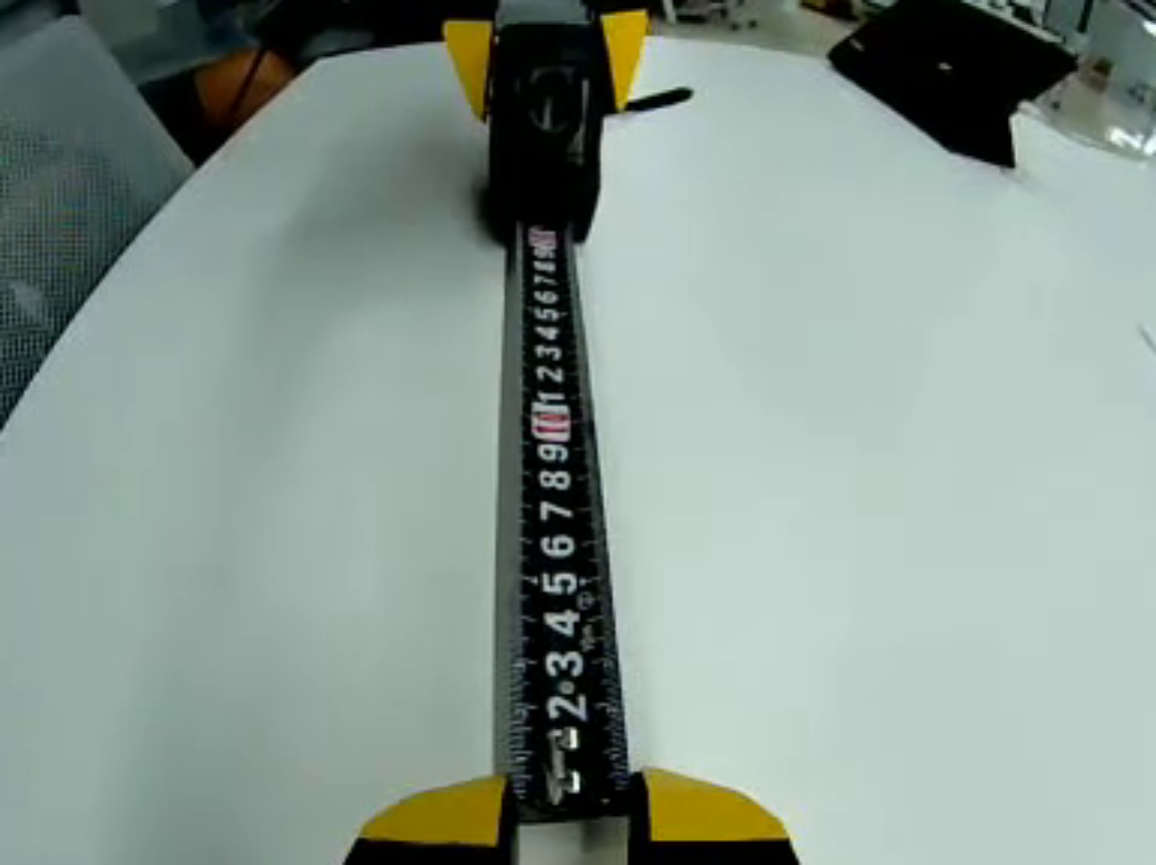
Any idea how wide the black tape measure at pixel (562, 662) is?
Roughly 2.5 centimetres.
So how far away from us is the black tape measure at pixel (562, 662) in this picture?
13.4 centimetres from the camera.
